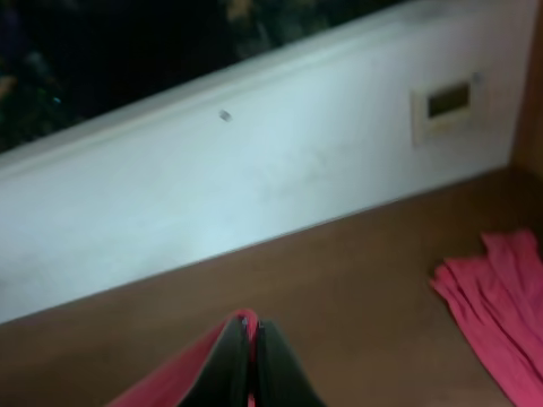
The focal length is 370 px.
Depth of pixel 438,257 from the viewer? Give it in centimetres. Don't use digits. seventy-three centimetres
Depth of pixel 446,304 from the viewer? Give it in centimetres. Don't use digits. sixty-six centimetres
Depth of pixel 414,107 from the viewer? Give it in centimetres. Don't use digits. seventy-two centimetres
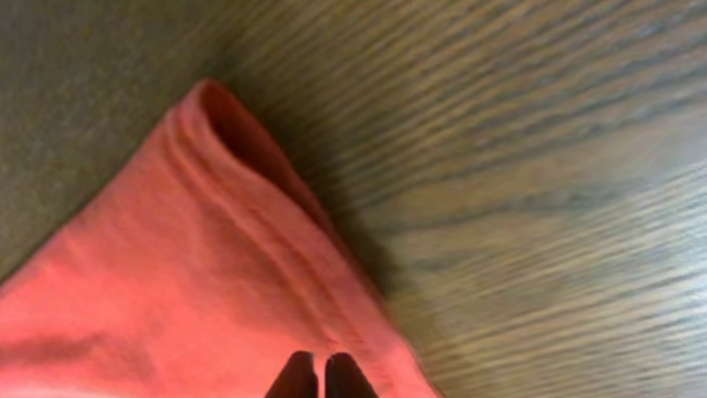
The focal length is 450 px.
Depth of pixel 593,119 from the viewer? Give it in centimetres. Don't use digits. nine centimetres
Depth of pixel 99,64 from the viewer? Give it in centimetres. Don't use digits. twelve centimetres
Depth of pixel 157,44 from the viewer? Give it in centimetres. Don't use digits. eleven centimetres
